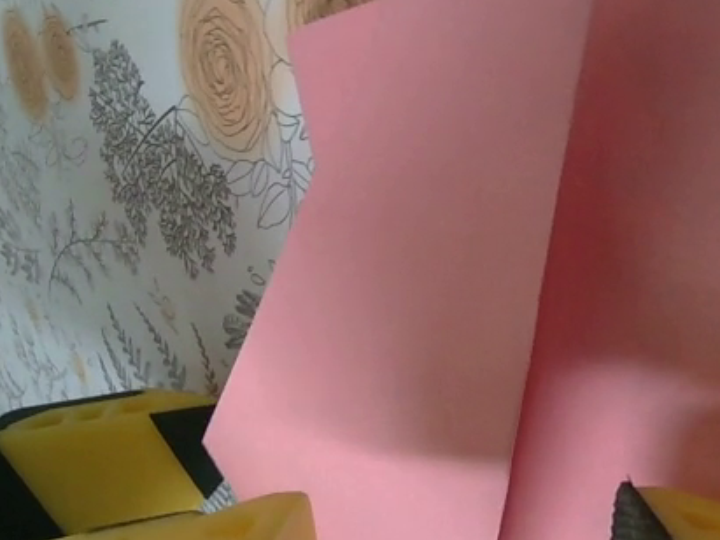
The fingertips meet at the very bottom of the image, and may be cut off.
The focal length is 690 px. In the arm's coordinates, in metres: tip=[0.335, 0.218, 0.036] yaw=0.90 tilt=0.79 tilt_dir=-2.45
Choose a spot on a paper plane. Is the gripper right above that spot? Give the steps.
Paper plane: at (596, 242)
Going straight down, the gripper lands at: (567, 452)
Gap right in the image ≈ 0.005 m
Gap up in the image ≈ 0.036 m
Image right, in the arm's axes = (cos(yaw), sin(yaw)) = (cos(0.90), sin(0.90)) = (0.622, 0.783)
Image up, in the arm's axes = (-sin(yaw), cos(yaw)) = (-0.783, 0.622)
Move = gap right × image right + gap up × image up = 0.005 × (0.622, 0.783) + 0.036 × (-0.783, 0.622) = (-0.025, 0.026) m
New position = tip + move = (0.335, 0.218) + (-0.025, 0.026) = (0.310, 0.244) m
Distance to move = √((-0.025)² + 0.026²) = 0.036 m
Lined up (within 0.02 m)? 0.036 ≥ 0.02, so no
